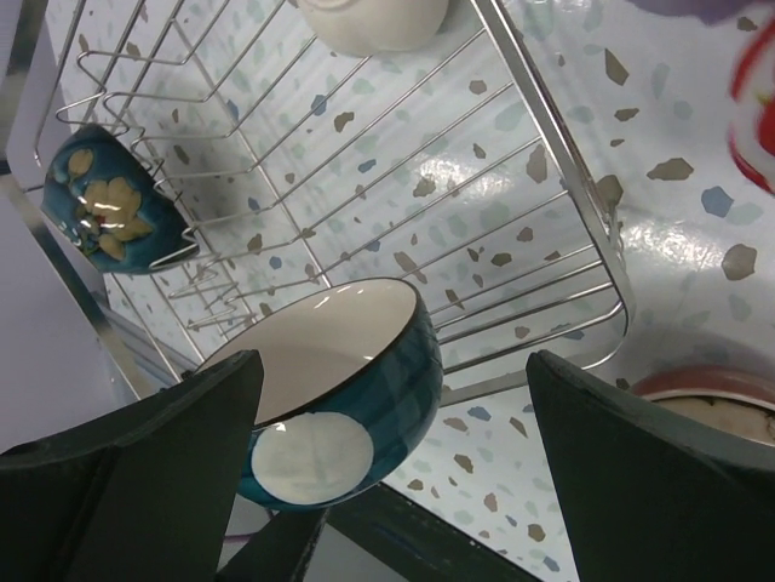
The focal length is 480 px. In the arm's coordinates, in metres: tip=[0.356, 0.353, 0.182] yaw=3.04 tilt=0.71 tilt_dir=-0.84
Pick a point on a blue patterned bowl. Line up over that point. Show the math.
Blue patterned bowl: at (351, 393)
Where the gripper would land: (547, 230)
Gap right in the picture ≈ -0.011 m
Gap up in the picture ≈ -0.014 m
Picture right, in the arm's axes = (cos(yaw), sin(yaw)) = (cos(3.04), sin(3.04)) = (-0.995, 0.101)
Picture up, in the arm's axes = (-sin(yaw), cos(yaw)) = (-0.101, -0.995)
Move = gap right × picture right + gap up × picture up = -0.011 × (-0.995, 0.101) + (-0.014) × (-0.101, -0.995) = (0.012, 0.013) m
Target = tip + move = (0.356, 0.353) + (0.012, 0.013) = (0.368, 0.366) m
Length of the move = √(0.012² + 0.013²) = 0.018 m
Lined up before the move (within 0.02 m)? 0.018 < 0.02, so yes
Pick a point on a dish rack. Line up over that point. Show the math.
Dish rack: at (319, 169)
Where the gripper would land: (547, 230)
Gap right in the picture ≈ -0.165 m
Gap up in the picture ≈ 0.021 m
Picture right, in the arm's axes = (cos(yaw), sin(yaw)) = (cos(3.04), sin(3.04)) = (-0.995, 0.101)
Picture up, in the arm's axes = (-sin(yaw), cos(yaw)) = (-0.101, -0.995)
Move = gap right × picture right + gap up × picture up = -0.165 × (-0.995, 0.101) + 0.021 × (-0.101, -0.995) = (0.162, -0.038) m
Target = tip + move = (0.356, 0.353) + (0.162, -0.038) = (0.518, 0.315) m
Length of the move = √(0.162² + (-0.038)²) = 0.166 m
Lined up before the move (within 0.02 m)? 0.166 ≥ 0.02, so no
